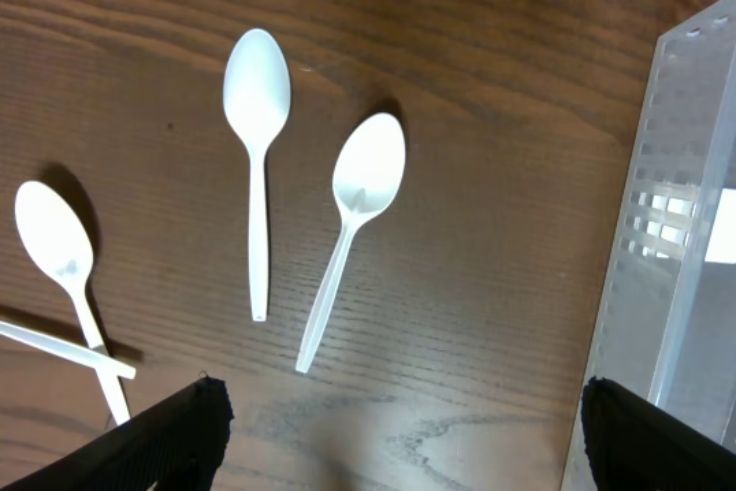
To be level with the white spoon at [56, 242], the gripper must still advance 15.9 centimeters.
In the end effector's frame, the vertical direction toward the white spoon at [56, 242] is down.
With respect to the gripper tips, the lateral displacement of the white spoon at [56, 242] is 20.0 centimeters left.
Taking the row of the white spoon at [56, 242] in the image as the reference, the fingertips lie below it.
